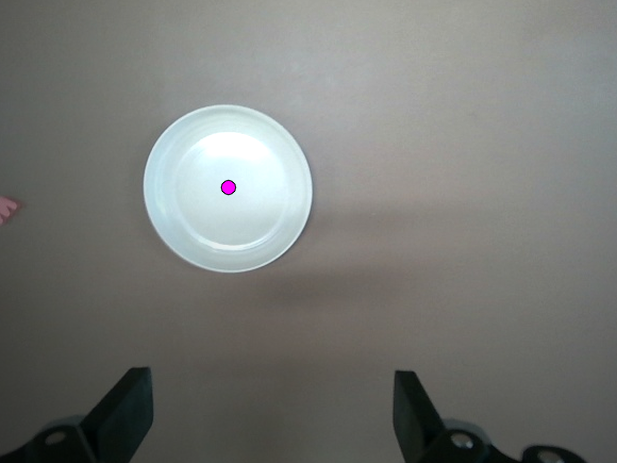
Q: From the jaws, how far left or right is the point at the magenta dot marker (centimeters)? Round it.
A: Left by 8 cm.
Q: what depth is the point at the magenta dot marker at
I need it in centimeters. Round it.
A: ~51 cm.
